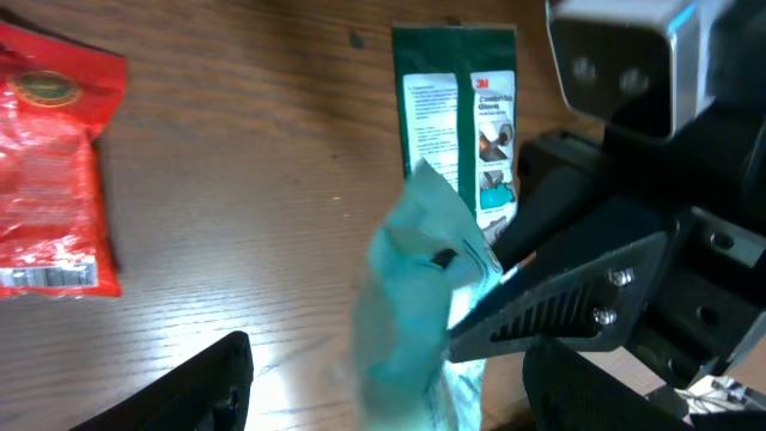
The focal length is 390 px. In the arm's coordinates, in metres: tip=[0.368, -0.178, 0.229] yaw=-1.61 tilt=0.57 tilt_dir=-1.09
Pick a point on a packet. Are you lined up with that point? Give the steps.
Packet: at (62, 78)
Where the gripper would land: (234, 208)
Offset right in the image ≈ -0.091 m
Offset up in the image ≈ 0.085 m
Image right, in the arm's axes = (cos(yaw), sin(yaw)) = (cos(-1.61), sin(-1.61)) = (-0.039, -0.999)
Image up, in the arm's axes = (-sin(yaw), cos(yaw)) = (0.999, -0.039)
Move = offset right * image right + offset up * image up = -0.091 * (-0.039, -0.999) + 0.085 * (0.999, -0.039) = (0.088, 0.088) m
New position = tip + move = (0.368, -0.178) + (0.088, 0.088) = (0.456, -0.090) m
Distance to move = sqrt(0.088^2 + 0.088^2) = 0.124 m
Lined up (within 0.02 m)? 0.124 >= 0.02, so no
